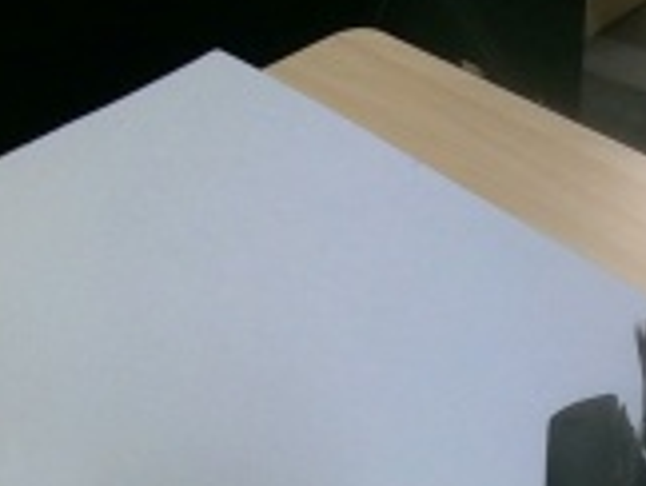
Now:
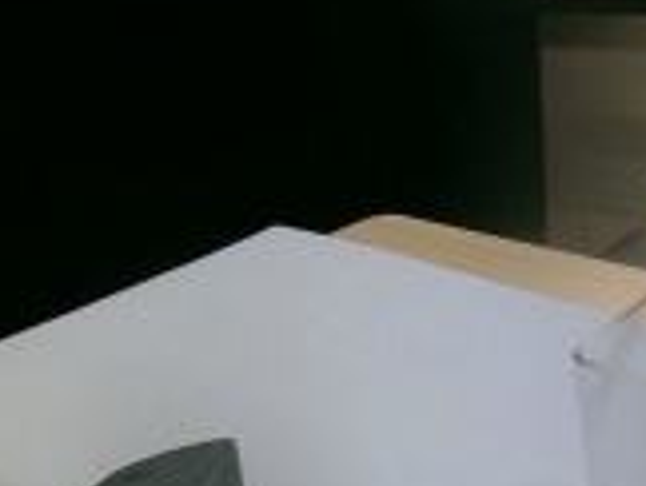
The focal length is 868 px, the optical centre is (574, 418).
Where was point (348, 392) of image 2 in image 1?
[261, 379]
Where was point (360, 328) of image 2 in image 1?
[290, 259]
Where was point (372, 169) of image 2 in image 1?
out of view
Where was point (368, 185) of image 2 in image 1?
out of view
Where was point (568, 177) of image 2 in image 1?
out of view
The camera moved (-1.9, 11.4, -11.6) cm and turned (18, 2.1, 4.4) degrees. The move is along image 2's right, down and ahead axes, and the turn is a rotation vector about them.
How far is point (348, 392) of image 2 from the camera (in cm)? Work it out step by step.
Match in image 1: (261, 379)
Lens distortion: small
Corrected for the turn = (261, 379) rotated by (-18, -2.1, -4.4) degrees = (219, 686)
Shift in y = 686 − 392 = 294 px
Pixels from centre = 686 − 418 = 268 px
Depth = (focal length × move down − pixels from centre × move ahead) ÷ shift = (868 × 11.4 − 268 × (-11.6)) ÷ 294 = (9895.2 − (-3108.8)) ÷ 294 = 13004 ÷ 294 = 44.2 cm
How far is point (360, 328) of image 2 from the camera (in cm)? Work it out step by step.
Match in image 1: (290, 259)
Lens distortion: small
Corrected for the turn = (290, 259) rotated by (-18, -2.1, -4.4) degrees = (254, 557)
Shift in y = 557 − 328 = 229 px
Pixels from centre = 557 − 418 = 139 px
Depth = (focal length × move down − pixels from centre × move ahead) ÷ shift = (868 × 11.4 − 139 × (-11.6)) ÷ 229 = (9895.2 − (-1612.4)) ÷ 229 = 11507.6 ÷ 229 = 50.3 cm
